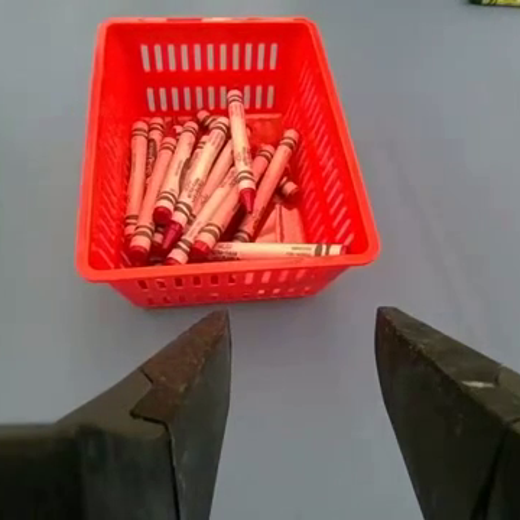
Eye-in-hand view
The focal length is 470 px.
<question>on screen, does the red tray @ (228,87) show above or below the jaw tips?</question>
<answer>above</answer>
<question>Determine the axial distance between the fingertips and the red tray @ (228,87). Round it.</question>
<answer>approx. 19 centimetres</answer>
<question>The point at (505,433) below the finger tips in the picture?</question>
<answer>yes</answer>
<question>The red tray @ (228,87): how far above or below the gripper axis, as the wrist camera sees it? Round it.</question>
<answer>up by 5 centimetres</answer>
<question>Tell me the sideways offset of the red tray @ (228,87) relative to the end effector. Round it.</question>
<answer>left by 3 centimetres</answer>
